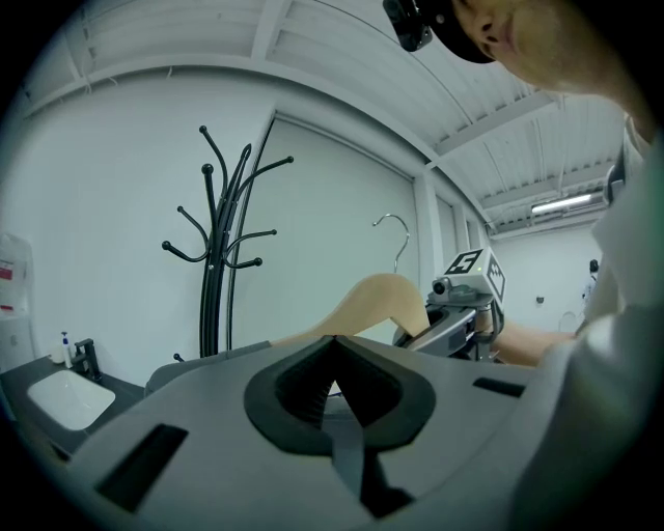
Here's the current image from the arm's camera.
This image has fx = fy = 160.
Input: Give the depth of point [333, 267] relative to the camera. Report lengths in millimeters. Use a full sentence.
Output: In camera coordinates, point [333, 267] has a depth of 992 millimeters.
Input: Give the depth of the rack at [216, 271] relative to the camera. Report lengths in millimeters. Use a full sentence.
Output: In camera coordinates, the rack at [216, 271] has a depth of 350 millimeters.
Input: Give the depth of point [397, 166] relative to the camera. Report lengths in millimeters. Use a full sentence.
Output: In camera coordinates, point [397, 166] has a depth of 1449 millimeters.
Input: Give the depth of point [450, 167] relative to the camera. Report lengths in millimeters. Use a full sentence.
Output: In camera coordinates, point [450, 167] has a depth of 1451 millimeters.
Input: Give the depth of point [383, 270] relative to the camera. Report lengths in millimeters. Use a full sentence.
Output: In camera coordinates, point [383, 270] has a depth of 1197 millimeters.
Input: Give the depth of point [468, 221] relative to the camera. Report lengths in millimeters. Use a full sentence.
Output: In camera coordinates, point [468, 221] has a depth of 2348 millimeters.
